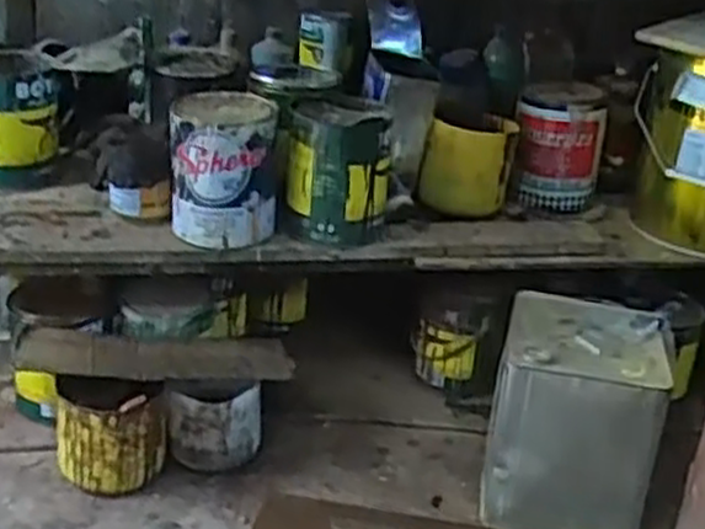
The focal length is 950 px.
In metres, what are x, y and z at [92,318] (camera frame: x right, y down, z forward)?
(-0.441, 0.091, 1.605)

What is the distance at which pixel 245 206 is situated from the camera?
58.01 inches

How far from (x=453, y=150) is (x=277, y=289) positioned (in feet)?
1.499

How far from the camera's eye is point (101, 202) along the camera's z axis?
5.433 ft

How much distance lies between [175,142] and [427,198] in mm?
510

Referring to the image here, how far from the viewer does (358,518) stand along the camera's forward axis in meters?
0.653

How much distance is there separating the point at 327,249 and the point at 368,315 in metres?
0.438

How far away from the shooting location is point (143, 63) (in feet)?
5.671

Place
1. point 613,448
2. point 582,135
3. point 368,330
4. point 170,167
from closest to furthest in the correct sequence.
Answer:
point 613,448 < point 170,167 < point 582,135 < point 368,330

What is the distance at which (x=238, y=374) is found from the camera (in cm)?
153.9

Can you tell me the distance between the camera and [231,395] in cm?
151.4

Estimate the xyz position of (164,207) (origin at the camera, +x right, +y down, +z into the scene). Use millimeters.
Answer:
(-312, -95, 1569)

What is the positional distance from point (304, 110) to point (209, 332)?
0.424 meters

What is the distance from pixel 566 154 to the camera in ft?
5.788

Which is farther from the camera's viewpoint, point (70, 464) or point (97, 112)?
point (97, 112)

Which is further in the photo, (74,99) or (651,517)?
(74,99)

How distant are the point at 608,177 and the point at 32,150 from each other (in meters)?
1.065

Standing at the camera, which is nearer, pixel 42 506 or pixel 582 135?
pixel 42 506

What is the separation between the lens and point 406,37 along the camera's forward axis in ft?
5.692

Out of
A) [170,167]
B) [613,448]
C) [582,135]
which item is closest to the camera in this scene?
[613,448]

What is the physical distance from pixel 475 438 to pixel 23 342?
786 mm

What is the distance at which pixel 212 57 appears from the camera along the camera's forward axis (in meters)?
1.777

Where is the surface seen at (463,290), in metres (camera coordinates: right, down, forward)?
(0.220, 0.053, 1.880)
